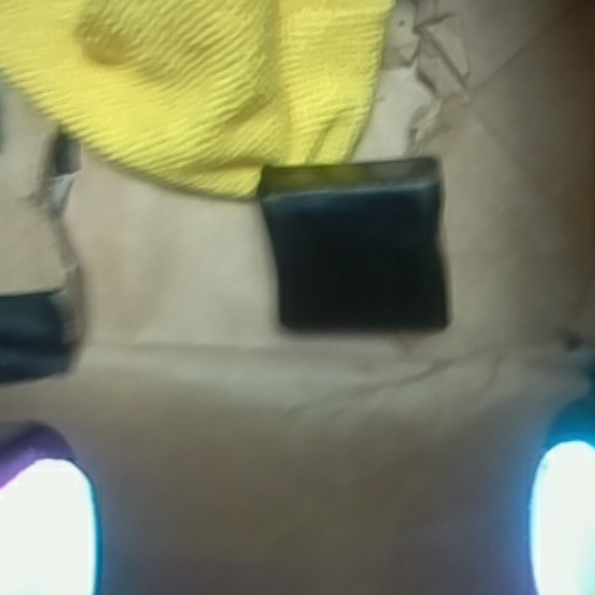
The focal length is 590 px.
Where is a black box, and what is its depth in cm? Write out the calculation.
Position in the image: (355, 246)
Edge pixels: (271, 251), (441, 243)
Size in the image = √((441 - 271)² + (251 - 243)²) = 170 px
True size ≈ 4.2 cm
Depth = focal length × true size / size in the image = 590 × 4.2 / 170 = 14.6 cm
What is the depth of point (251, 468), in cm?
17.1
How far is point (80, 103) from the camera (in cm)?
15.1
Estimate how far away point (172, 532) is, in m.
0.171
